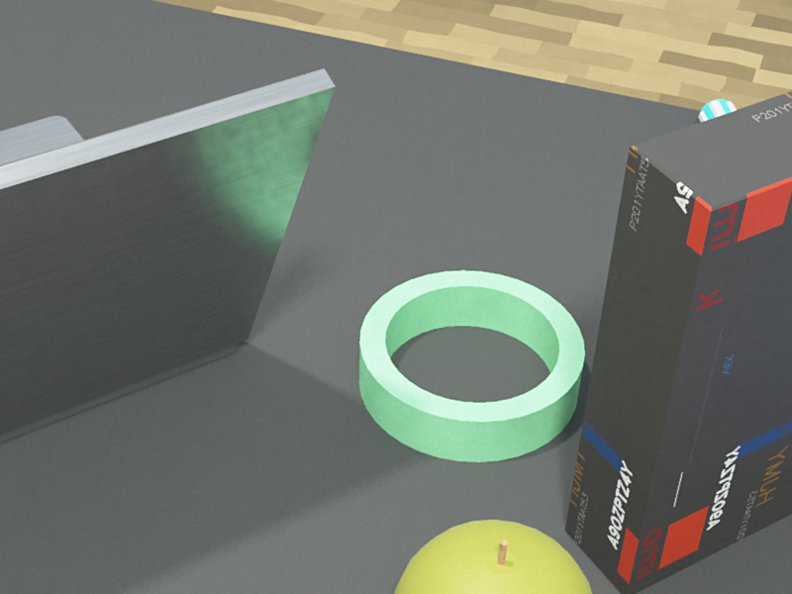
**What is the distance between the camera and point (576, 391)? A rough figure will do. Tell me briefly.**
Approximately 61 centimetres.

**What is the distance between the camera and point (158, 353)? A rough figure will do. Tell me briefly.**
Approximately 60 centimetres.

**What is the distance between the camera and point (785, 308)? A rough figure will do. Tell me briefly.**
Approximately 48 centimetres.

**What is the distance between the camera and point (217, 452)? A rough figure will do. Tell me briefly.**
Approximately 59 centimetres.

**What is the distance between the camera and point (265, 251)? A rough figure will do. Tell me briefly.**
Approximately 57 centimetres.

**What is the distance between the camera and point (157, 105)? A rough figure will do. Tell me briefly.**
Approximately 80 centimetres.

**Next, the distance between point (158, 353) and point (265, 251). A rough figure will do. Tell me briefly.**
approx 7 centimetres

